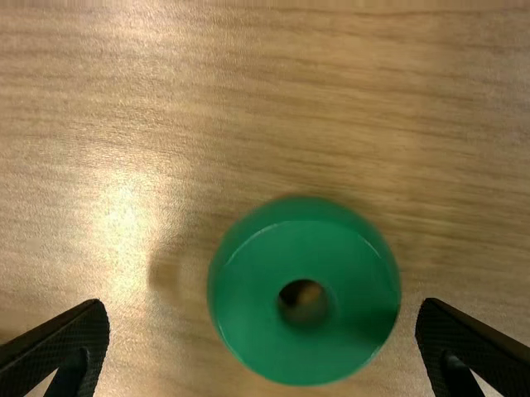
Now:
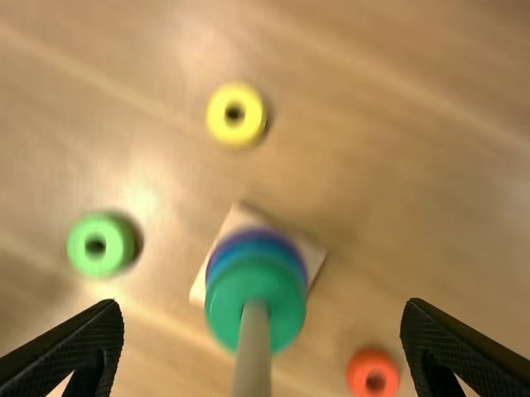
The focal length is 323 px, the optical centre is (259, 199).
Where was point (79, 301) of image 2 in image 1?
out of view
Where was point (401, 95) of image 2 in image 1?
out of view
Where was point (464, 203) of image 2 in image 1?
[278, 142]
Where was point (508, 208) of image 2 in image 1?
[400, 120]
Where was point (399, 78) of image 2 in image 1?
out of view
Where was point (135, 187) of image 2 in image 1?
out of view
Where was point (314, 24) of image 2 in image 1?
out of view
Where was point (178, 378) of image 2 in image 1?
out of view
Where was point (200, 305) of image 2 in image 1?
out of view
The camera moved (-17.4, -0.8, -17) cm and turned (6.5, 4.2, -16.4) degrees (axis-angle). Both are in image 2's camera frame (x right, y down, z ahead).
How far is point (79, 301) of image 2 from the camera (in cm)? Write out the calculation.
Same point in image 1: out of view, so can't triangulate
Estimated depth ~ 27.9 cm
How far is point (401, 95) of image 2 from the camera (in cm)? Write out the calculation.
Same point in image 1: out of view, so can't triangulate
Estimated depth ~ 26.9 cm
